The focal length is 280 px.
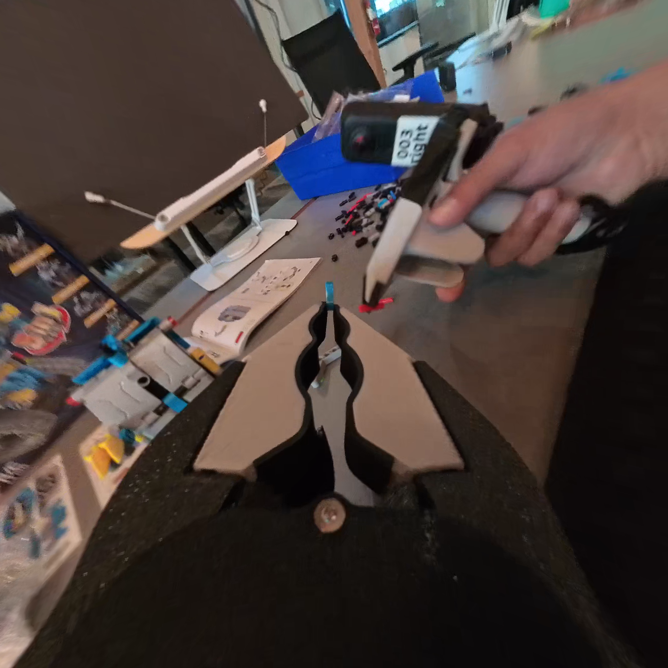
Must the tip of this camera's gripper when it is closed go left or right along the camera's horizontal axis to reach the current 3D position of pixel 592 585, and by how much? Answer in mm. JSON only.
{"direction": "right", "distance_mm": 95}

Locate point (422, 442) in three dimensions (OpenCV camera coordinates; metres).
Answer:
(0.022, 0.027, 0.069)

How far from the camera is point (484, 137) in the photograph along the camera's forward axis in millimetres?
214

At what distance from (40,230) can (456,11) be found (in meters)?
6.36

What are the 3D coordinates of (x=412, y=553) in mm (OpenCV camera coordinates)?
(13, 37, 47)

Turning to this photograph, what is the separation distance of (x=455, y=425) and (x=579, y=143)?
19.8 cm

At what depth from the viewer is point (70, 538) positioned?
245 millimetres

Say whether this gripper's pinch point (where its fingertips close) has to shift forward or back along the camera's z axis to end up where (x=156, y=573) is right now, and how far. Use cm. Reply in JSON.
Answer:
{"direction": "back", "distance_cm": 10.8}

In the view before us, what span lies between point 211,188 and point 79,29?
0.24 meters

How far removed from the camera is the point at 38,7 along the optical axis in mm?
349

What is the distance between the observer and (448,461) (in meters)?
0.07

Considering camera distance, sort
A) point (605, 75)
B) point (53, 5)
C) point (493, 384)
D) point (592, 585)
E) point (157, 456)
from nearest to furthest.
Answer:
point (157, 456) → point (592, 585) → point (493, 384) → point (53, 5) → point (605, 75)

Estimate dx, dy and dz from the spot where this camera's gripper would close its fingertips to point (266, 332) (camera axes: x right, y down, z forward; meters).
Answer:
(-0.083, 0.012, 0.191)

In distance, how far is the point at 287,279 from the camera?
40.8cm

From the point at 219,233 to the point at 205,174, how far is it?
10.607 ft

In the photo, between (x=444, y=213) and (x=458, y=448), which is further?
(x=444, y=213)

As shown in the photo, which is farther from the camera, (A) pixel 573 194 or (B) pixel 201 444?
(A) pixel 573 194

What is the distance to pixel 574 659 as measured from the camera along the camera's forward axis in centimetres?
3.7

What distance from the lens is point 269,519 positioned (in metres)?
0.05

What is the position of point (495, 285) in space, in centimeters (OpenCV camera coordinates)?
(14.1, -4.2, 24.4)

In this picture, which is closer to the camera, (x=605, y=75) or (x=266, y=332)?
(x=266, y=332)

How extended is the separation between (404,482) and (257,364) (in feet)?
0.18

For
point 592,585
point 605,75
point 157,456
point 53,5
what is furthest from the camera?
point 605,75

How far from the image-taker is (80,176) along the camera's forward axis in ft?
1.22

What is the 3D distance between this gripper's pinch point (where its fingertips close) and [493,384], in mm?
122

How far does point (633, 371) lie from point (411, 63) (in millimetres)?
1891

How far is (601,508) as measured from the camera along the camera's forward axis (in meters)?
0.12
